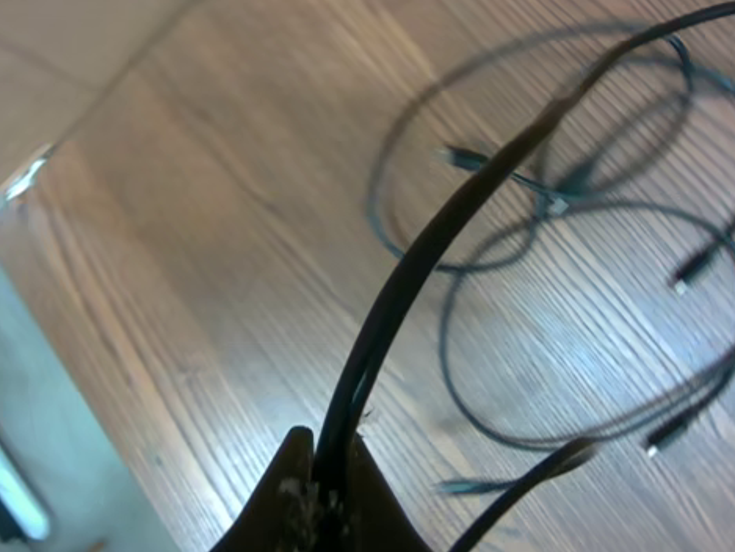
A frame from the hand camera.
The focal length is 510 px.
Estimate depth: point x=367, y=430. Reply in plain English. Point x=367, y=430 has a depth from the camera of 0.404 meters.
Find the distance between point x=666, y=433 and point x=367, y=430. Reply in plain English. The distance of point x=666, y=433 from point x=367, y=430 is about 0.209 meters.
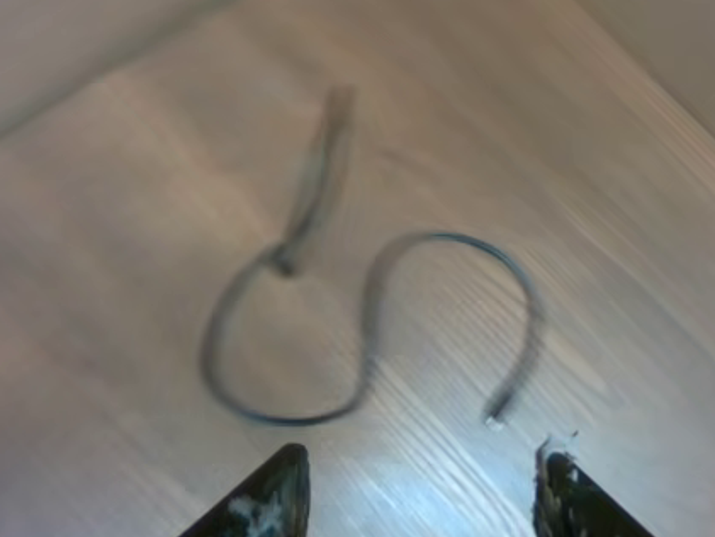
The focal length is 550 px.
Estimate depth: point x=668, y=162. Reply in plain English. Point x=668, y=162 has a depth from the camera of 0.484 meters.
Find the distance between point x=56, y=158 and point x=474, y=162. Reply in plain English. The distance of point x=56, y=158 from point x=474, y=162 is about 0.338 meters.
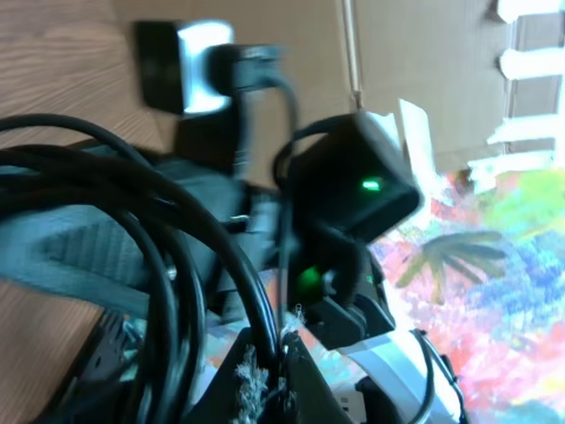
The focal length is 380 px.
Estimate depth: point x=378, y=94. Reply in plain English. Point x=378, y=94 has a depth from the camera of 0.786 meters.
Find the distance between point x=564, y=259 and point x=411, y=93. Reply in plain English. The distance of point x=564, y=259 from point x=411, y=93 is about 0.623 meters.
